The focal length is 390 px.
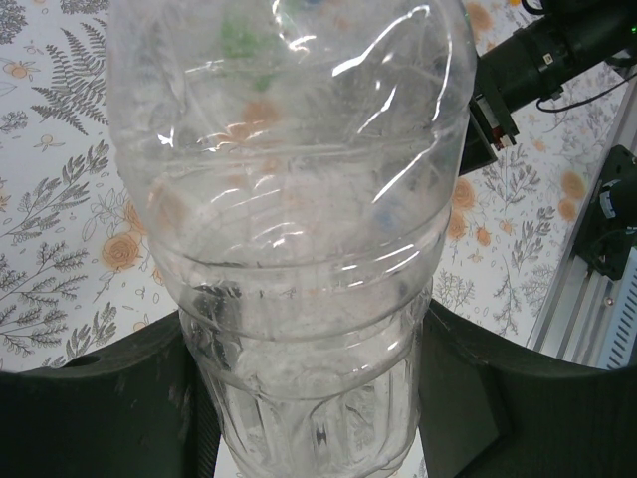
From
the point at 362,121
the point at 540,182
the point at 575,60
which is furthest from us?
the point at 540,182

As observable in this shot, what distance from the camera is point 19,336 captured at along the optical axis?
0.933 ft

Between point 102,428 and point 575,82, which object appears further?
point 575,82

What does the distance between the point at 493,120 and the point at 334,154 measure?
0.520 ft

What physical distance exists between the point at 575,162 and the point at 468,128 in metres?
0.29

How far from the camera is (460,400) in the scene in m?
0.08

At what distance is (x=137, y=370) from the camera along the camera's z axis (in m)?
0.07

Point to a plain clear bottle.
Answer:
(299, 200)

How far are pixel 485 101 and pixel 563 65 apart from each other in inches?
2.43

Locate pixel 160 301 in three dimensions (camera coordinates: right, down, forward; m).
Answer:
(-0.127, 0.050, 0.320)

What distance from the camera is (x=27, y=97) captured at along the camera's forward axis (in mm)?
331

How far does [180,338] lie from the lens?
0.305 feet

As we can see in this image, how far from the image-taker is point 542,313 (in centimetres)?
43.3

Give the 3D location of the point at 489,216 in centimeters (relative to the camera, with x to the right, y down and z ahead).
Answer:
(20.1, -2.7, 44.7)

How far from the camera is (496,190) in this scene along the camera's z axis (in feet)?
1.51

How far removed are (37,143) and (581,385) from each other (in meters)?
0.40

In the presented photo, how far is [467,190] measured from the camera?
447mm

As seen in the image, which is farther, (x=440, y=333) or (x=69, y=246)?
(x=69, y=246)
